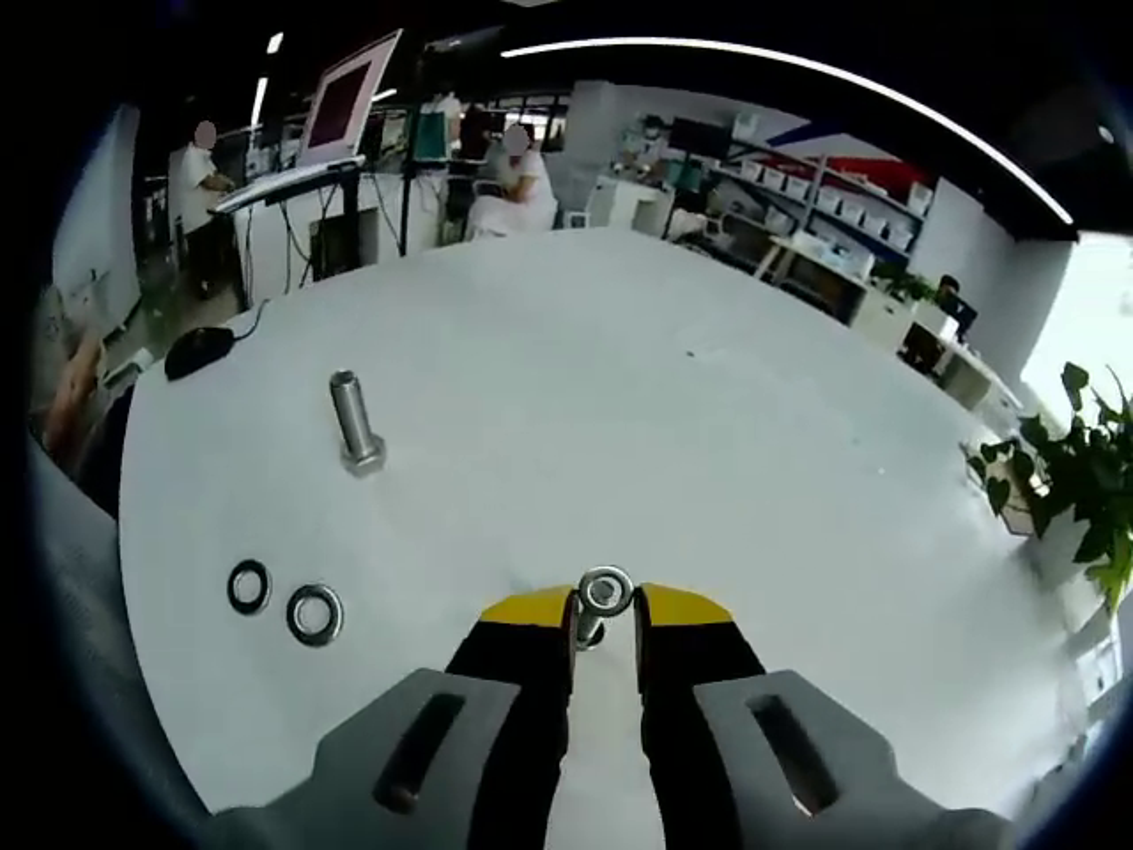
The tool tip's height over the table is 7 centimeters.
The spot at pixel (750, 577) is 0 centimeters above the table.
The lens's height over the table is 19 centimeters.
